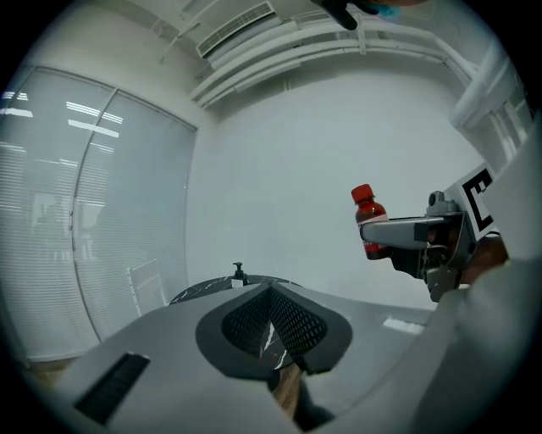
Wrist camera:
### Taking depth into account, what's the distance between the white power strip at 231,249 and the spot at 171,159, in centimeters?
The camera can't see the white power strip from here.

### Is there a bottle in this image? Answer yes or no.
Yes

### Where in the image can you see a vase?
There isn't a vase in this view.

### In terms of distance to the camera, which is greater: the spot at 190,147 or the spot at 335,122?
the spot at 190,147

